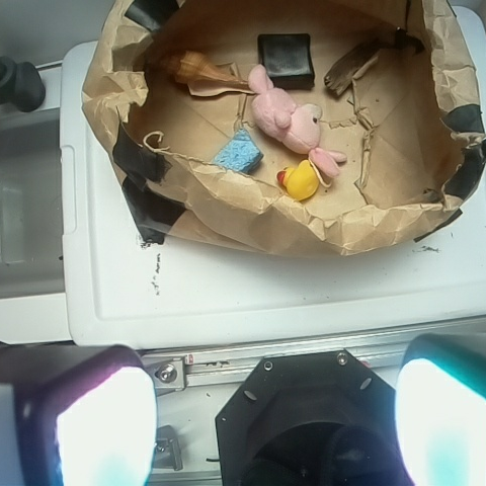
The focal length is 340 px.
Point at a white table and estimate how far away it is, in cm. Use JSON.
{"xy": [293, 289], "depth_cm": 29.0}
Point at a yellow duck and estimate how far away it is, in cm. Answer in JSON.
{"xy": [301, 182], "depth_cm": 28.1}
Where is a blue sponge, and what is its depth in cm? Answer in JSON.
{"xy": [240, 153], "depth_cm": 27.7}
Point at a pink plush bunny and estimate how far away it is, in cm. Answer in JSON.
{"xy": [285, 117], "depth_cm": 26.8}
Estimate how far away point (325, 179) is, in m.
0.292
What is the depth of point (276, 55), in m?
0.292
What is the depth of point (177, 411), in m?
0.282
